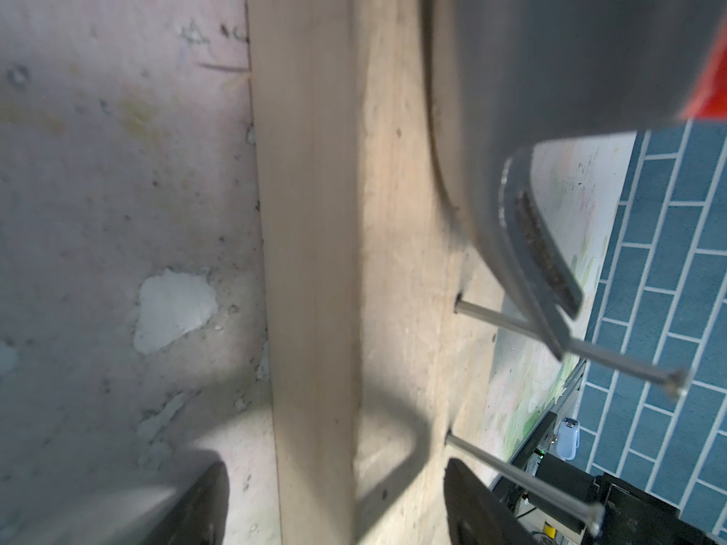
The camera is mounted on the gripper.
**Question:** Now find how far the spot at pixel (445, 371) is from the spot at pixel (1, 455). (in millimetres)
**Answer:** approx 111 mm

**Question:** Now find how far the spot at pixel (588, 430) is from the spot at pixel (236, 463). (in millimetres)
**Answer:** approx 761 mm

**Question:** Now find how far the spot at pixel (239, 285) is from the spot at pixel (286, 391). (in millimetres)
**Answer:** approx 34 mm

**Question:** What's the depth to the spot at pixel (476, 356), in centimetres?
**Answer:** It's 12.0 cm away.

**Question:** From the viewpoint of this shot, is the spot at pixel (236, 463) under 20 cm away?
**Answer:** Yes.

